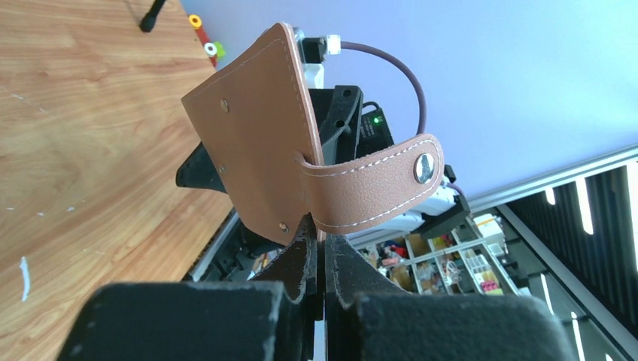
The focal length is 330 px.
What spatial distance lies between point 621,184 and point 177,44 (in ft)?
13.303

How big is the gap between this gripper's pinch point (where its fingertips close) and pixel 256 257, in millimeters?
441

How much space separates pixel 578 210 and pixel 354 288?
4.938 meters

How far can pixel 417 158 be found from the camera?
9.8 centimetres

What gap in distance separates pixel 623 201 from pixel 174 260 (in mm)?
4166

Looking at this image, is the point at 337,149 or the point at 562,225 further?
the point at 562,225

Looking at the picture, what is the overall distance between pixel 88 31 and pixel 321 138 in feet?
1.167

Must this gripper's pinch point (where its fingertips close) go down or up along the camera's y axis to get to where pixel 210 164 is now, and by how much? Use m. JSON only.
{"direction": "up", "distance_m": 0.033}

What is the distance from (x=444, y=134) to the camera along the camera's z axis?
777 millimetres

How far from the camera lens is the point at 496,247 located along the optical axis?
513.3 centimetres

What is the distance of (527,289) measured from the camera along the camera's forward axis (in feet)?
14.729

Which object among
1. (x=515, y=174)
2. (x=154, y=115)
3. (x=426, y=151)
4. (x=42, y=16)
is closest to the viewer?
(x=426, y=151)

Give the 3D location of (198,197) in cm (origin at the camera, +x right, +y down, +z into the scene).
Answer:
(-19.1, 2.1, 48.9)

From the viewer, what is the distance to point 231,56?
29.34 inches

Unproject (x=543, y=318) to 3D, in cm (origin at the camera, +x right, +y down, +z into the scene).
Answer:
(2.2, 1.4, 3.3)

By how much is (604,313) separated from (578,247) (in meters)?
0.794

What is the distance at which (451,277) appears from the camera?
5.014 m

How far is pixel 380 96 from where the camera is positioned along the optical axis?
0.753 meters

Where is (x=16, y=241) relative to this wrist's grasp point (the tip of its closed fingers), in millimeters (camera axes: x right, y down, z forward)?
(-237, 28, 99)

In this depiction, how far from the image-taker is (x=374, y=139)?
36.0 centimetres

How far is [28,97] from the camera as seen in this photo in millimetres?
297

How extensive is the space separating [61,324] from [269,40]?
29.0 centimetres

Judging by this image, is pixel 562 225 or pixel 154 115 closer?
pixel 154 115

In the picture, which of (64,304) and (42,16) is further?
(42,16)

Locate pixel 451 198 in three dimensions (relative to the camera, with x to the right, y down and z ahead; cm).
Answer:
(20.9, 2.4, 53.8)

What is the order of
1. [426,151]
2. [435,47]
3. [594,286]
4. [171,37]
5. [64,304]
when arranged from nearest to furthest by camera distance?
[426,151], [64,304], [171,37], [435,47], [594,286]

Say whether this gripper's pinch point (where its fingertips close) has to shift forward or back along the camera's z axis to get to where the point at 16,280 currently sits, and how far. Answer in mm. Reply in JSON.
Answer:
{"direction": "forward", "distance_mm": 91}
